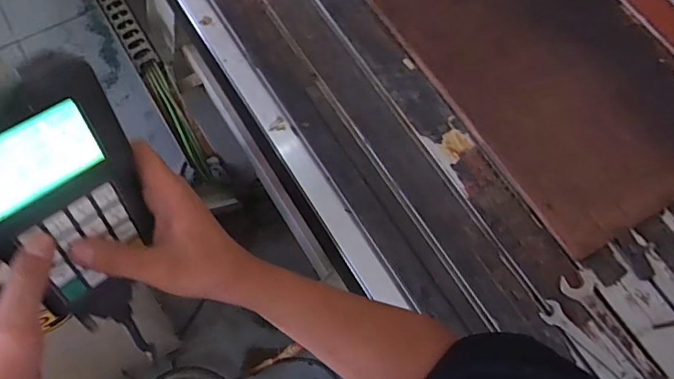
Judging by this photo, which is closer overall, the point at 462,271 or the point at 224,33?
the point at 462,271

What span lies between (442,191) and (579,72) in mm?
411

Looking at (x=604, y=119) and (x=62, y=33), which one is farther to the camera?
(x=62, y=33)

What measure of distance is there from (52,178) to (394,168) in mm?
727

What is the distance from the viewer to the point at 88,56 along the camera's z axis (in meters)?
1.80

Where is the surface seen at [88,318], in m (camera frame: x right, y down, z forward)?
(-0.184, 0.094, 0.324)

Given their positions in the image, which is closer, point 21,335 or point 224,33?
point 21,335

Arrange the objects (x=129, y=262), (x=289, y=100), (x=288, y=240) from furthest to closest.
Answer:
1. (x=288, y=240)
2. (x=289, y=100)
3. (x=129, y=262)

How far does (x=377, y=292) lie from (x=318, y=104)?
39.1 cm

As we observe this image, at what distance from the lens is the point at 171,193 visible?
11.99 inches

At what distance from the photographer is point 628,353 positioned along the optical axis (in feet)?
2.81

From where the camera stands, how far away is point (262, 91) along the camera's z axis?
3.157 ft

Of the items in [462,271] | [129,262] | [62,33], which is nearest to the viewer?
[129,262]

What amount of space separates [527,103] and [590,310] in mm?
438

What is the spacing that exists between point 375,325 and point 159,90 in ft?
4.33

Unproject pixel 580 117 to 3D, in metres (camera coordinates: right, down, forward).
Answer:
(0.479, -0.138, 1.041)

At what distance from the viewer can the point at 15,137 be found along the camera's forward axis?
23.6cm

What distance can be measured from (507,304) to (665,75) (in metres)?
0.64

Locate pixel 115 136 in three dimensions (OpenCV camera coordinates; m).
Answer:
(-0.134, -0.032, 0.276)

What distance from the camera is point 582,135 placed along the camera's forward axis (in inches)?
40.13

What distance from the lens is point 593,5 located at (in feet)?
3.73

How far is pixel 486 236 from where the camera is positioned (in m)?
0.91

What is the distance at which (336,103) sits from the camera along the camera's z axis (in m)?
0.98
